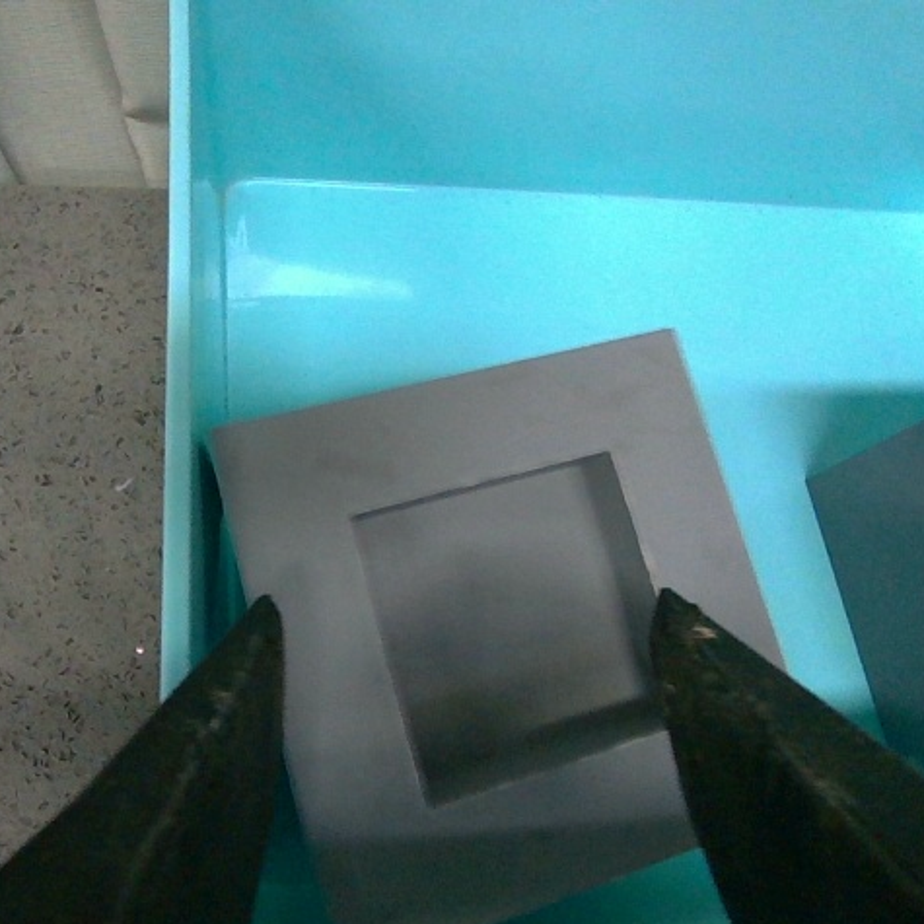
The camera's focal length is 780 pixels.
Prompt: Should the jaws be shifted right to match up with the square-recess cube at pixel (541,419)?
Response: Yes

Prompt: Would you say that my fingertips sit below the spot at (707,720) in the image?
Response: No.

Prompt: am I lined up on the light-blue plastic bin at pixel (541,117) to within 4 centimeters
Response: No

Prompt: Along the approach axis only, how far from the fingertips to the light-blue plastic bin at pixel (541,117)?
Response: The light-blue plastic bin at pixel (541,117): 19.9 centimeters.

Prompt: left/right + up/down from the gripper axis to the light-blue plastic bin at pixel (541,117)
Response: The gripper should go 4.2 centimeters to the right and 4.3 centimeters up.

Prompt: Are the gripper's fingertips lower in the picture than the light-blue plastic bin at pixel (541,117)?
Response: Yes.

